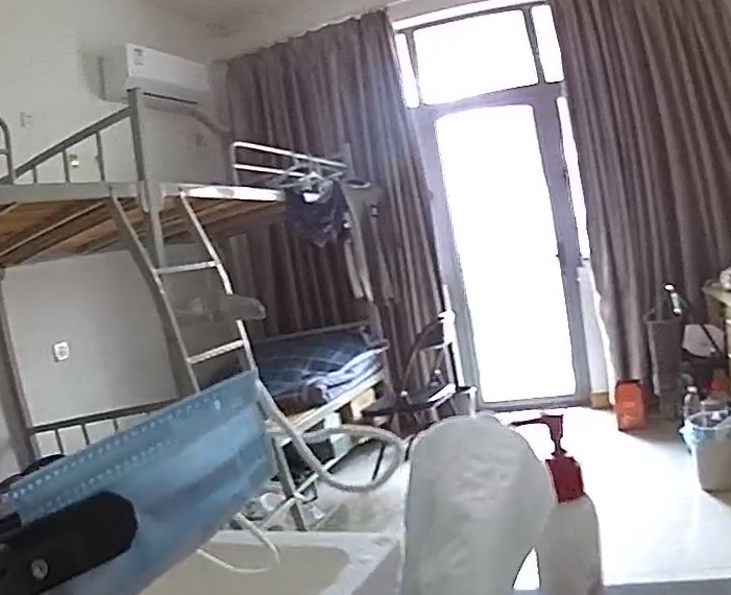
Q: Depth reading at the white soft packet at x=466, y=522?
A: Approx. 0.12 m
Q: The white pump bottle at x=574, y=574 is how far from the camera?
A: Approx. 0.32 m
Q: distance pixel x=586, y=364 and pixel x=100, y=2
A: Approx. 3.70 m
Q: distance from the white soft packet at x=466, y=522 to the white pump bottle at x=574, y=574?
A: Approx. 0.25 m
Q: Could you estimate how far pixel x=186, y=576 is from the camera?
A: Approx. 0.34 m
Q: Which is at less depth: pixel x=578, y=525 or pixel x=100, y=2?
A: Pixel x=578, y=525
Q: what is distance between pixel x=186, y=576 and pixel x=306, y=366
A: Approx. 3.17 m
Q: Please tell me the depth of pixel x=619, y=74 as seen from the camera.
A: Approx. 3.42 m
